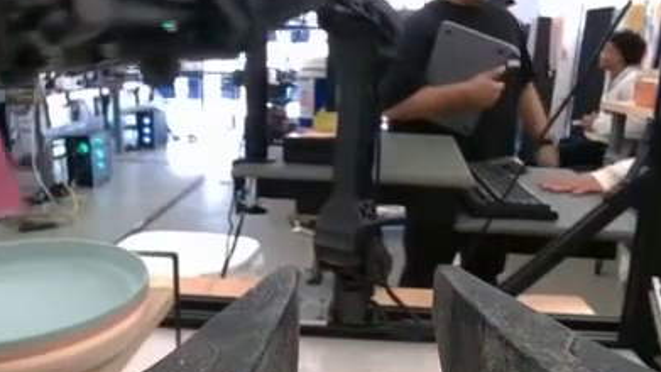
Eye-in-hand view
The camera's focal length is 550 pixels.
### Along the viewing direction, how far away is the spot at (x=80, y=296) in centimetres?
41.8

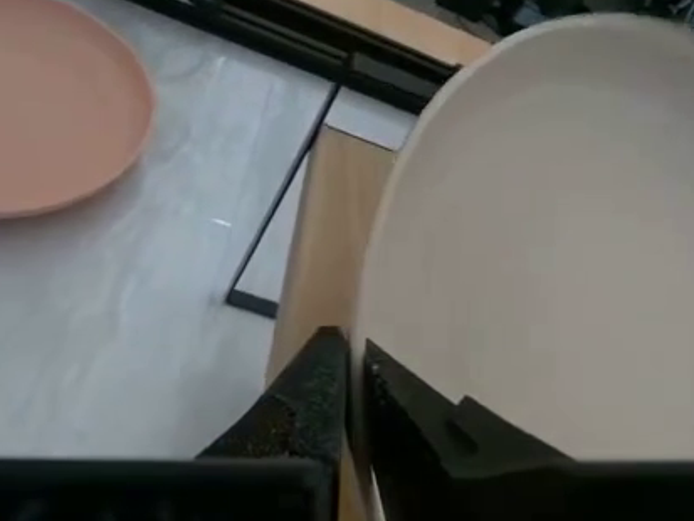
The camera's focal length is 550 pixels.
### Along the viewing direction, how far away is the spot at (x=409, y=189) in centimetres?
12.7

